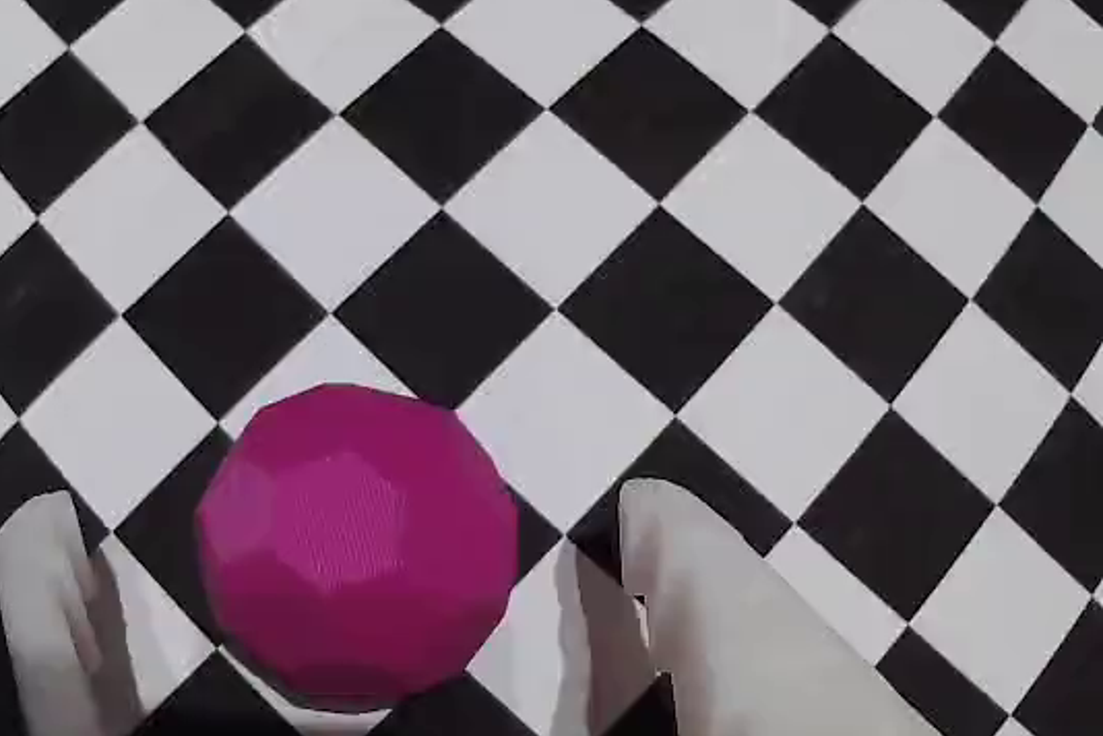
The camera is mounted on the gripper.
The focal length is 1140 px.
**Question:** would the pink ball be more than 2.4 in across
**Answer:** No

